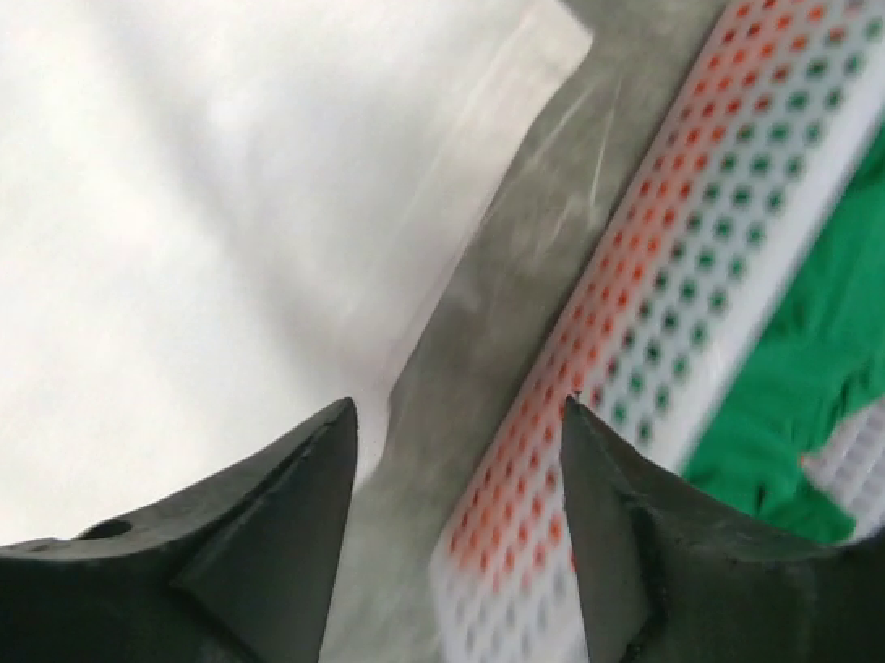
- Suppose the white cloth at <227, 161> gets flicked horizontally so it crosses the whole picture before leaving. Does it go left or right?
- Right.
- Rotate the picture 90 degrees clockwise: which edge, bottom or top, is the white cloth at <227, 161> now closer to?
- Top.
